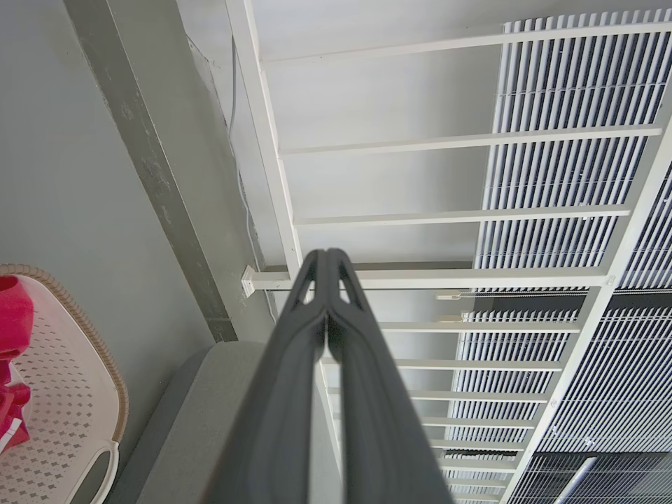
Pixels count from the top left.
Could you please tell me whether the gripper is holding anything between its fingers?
No, nothing is held between the gripper's fingers.
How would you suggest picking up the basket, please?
Grip it gently by its rim.
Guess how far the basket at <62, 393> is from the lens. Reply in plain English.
The basket at <62, 393> is at a depth of 427 mm.
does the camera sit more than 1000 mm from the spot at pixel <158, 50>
No.
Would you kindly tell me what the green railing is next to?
The railing is actually white, and it is next to a set of slatted blinds or shutters.
